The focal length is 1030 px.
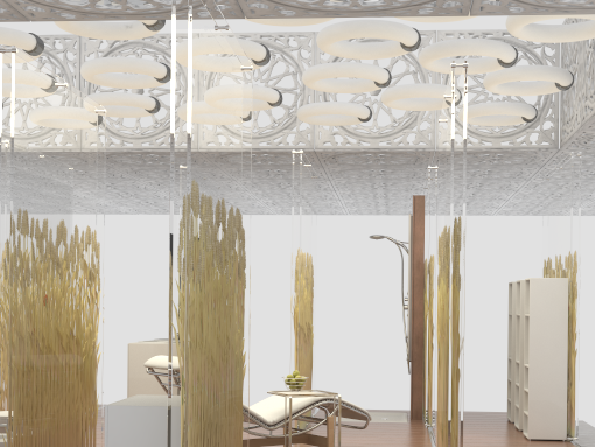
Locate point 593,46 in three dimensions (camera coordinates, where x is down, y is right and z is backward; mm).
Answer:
(-1486, 2492, -8848)

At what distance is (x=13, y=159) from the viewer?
5.77m

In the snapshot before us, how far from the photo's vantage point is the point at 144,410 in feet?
15.2

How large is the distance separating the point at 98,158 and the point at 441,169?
2.41 metres

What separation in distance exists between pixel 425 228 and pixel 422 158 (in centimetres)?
76

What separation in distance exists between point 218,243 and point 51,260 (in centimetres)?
177

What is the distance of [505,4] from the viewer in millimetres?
5562

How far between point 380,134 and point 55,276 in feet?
16.5

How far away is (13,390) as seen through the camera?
5.69 metres

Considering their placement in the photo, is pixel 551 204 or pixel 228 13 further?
pixel 551 204

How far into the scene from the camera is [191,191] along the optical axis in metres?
4.37

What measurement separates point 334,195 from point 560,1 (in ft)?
30.9

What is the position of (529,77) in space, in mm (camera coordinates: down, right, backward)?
(-1141, 1823, -8247)

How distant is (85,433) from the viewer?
700 centimetres

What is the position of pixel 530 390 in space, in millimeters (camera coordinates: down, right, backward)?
(1504, 2103, -9231)

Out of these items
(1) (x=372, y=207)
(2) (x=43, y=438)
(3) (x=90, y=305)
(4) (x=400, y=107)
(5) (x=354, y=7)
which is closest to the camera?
(5) (x=354, y=7)

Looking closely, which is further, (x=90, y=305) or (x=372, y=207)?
(x=372, y=207)

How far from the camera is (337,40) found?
7.15 metres

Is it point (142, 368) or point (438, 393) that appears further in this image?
point (142, 368)

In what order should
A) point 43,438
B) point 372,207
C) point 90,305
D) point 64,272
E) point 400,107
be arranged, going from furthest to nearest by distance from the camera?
1. point 372,207
2. point 400,107
3. point 90,305
4. point 64,272
5. point 43,438

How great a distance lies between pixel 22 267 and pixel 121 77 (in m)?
3.21

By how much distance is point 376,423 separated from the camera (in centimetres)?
1054

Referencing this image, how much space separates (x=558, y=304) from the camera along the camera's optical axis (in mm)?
9273
